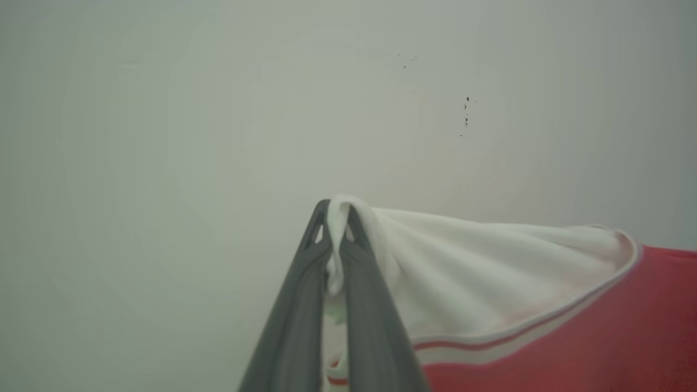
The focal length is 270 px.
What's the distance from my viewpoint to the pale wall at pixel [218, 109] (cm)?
39 centimeters
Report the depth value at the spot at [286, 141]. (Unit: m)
0.41 meters
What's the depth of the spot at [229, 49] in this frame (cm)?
37 centimeters
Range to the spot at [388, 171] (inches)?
17 inches
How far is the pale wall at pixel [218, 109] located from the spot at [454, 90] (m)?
0.35 meters
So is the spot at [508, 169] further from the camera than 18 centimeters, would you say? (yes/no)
Yes
